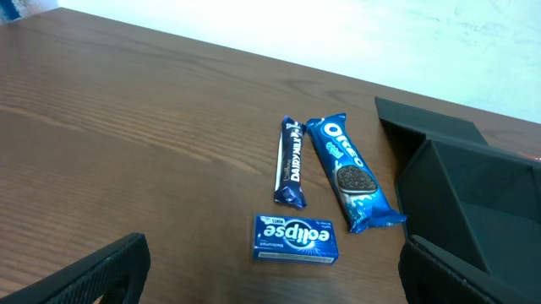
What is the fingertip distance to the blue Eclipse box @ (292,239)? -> 15.7 cm
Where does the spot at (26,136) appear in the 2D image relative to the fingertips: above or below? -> above
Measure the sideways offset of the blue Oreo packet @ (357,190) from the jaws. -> 8.9 cm right
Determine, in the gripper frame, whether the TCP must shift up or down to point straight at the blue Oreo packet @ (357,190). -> down
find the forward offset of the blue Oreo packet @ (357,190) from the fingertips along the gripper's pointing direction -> 16.8 cm
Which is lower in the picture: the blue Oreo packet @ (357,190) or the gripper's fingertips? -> the gripper's fingertips
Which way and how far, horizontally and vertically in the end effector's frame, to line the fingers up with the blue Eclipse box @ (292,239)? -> 1.8 cm right, 10.5 cm down
